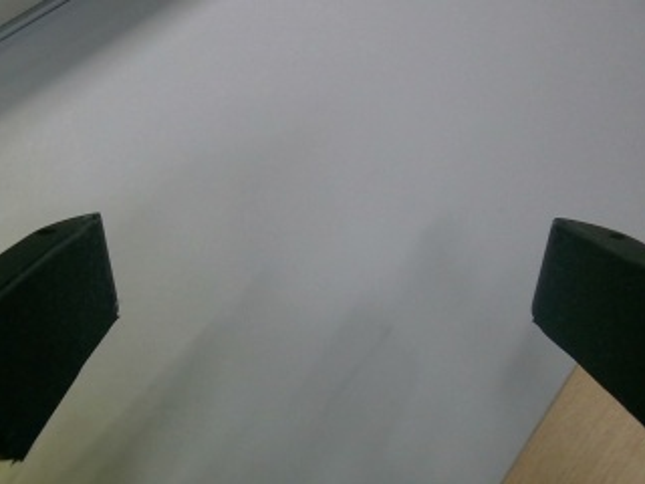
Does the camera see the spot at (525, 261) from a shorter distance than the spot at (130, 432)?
no
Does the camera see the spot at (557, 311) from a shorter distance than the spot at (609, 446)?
yes
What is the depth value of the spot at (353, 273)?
about 138 mm
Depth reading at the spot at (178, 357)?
about 124 mm
